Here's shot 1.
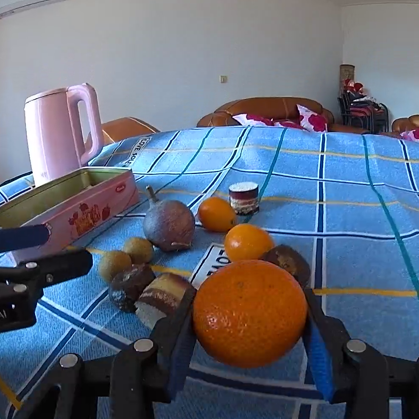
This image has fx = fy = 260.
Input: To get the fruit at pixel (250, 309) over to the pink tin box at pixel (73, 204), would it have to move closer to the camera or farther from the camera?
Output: Farther.
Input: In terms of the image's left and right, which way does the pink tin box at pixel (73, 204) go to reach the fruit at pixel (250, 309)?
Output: Right.
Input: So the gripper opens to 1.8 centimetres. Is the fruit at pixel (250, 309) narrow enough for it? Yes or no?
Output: No.
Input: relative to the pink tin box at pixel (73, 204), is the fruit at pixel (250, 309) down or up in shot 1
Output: Down.
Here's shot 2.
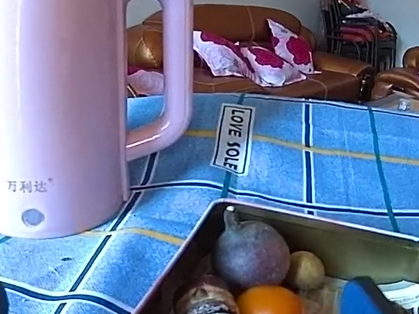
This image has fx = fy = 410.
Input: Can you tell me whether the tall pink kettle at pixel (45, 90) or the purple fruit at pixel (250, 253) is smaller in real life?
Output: The purple fruit.
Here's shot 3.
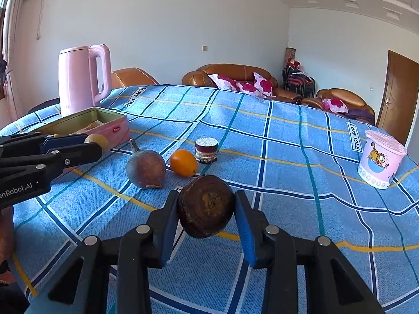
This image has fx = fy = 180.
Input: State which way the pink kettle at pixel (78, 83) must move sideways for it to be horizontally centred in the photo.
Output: Right.
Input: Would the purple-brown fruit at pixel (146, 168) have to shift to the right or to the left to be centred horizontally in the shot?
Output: Right.
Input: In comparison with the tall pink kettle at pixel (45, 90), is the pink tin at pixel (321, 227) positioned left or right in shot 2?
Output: Right.
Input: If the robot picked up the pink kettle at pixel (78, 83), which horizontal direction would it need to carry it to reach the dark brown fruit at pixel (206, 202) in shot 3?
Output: Right.
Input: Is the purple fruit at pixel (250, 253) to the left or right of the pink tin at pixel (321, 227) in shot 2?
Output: Left.
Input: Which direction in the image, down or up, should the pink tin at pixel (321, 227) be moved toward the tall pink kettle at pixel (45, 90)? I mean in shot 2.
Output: Up.
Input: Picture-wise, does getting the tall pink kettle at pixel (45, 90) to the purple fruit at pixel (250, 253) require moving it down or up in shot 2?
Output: Down.
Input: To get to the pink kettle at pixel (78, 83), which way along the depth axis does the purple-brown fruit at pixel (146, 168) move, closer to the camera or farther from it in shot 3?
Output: Farther.
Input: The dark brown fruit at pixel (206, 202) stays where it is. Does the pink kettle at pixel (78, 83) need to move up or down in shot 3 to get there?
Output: Down.
